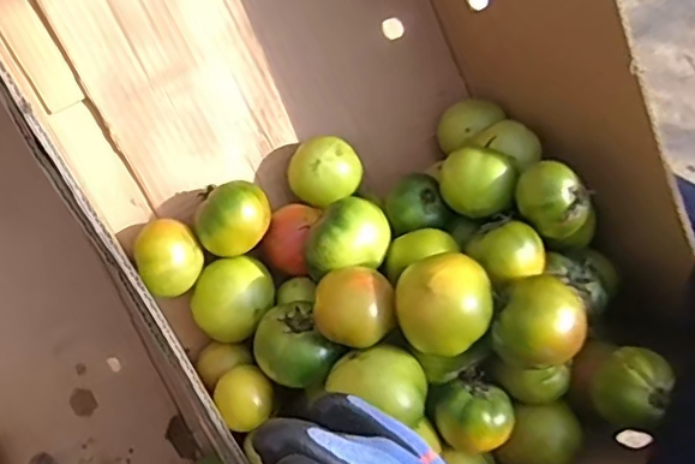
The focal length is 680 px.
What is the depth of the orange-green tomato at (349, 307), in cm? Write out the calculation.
Opposite edges: (313, 308), (394, 308)
Real size: about 5.5 cm
Apparent size = 394 - 313 = 81 px
Distance = focal length * real size / apparent size = 680 * 5.5 / 81 = 46.2 cm
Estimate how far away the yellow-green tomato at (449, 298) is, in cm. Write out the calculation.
Opposite edges: (446, 252), (446, 357)
Real size: about 6.9 cm
Apparent size = 357 - 252 = 105 px
Distance = focal length * real size / apparent size = 680 * 6.9 / 105 = 44.7 cm
